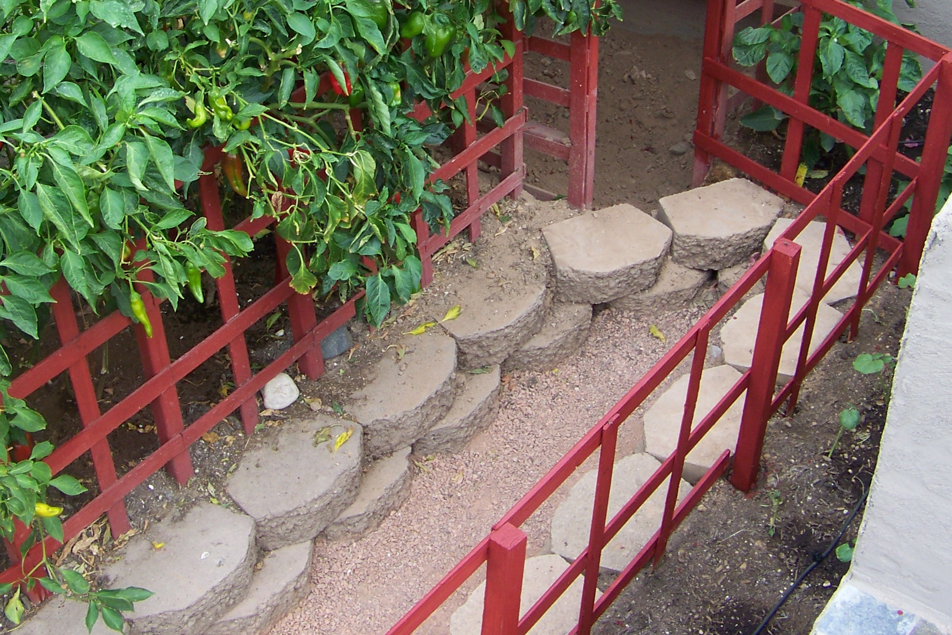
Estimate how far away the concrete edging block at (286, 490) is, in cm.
295.3
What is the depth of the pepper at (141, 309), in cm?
251.2
